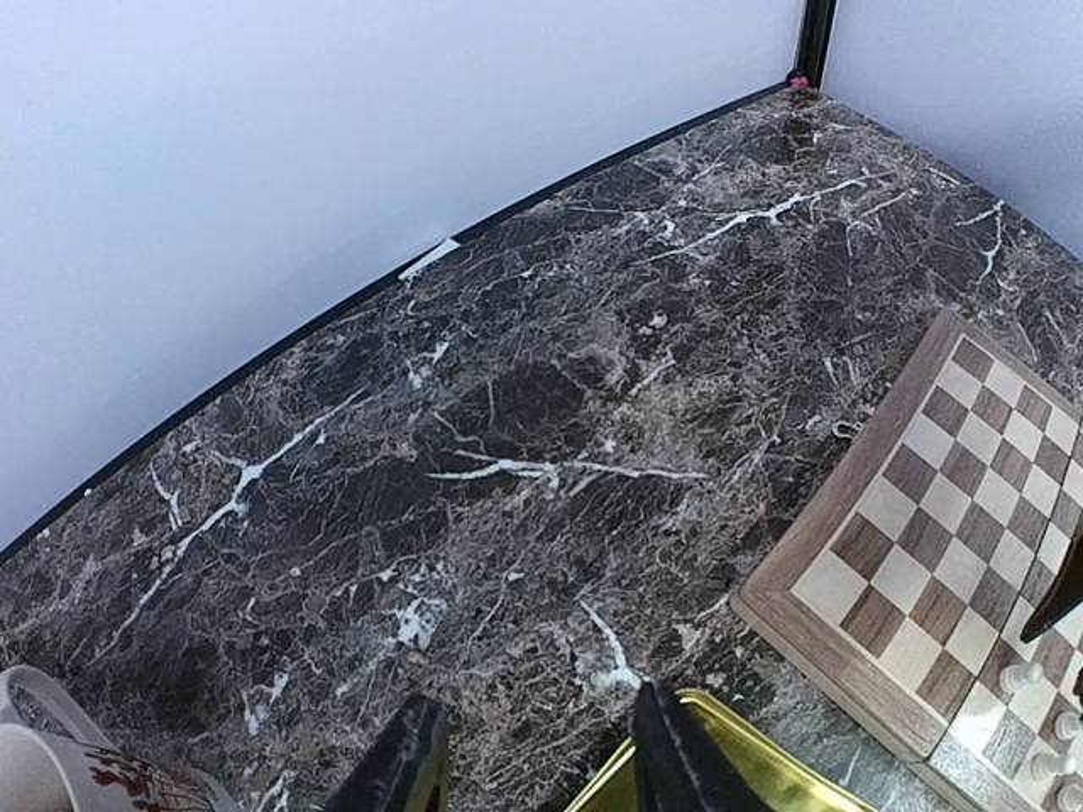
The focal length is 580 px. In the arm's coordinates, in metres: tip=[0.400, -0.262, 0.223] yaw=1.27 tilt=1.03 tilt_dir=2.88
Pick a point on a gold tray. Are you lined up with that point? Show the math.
Gold tray: pixel (775, 777)
Going straight down, the gripper lands at: (569, 747)
Gap right in the image ≈ 0.106 m
Gap up in the image ≈ -0.028 m
Image right, in the arm's axes = (cos(yaw), sin(yaw)) = (cos(1.27), sin(1.27)) = (0.296, 0.955)
Image up, in the arm's axes = (-sin(yaw), cos(yaw)) = (-0.955, 0.296)
Move = gap right × image right + gap up × image up = 0.106 × (0.296, 0.955) + (-0.028) × (-0.955, 0.296) = (0.058, 0.093) m
Goal = tip + move = (0.400, -0.262) + (0.058, 0.093) = (0.458, -0.169) m
Length of the move = √(0.058² + 0.093²) = 0.110 m
Lined up (within 0.02 m)? 0.110 ≥ 0.02, so no
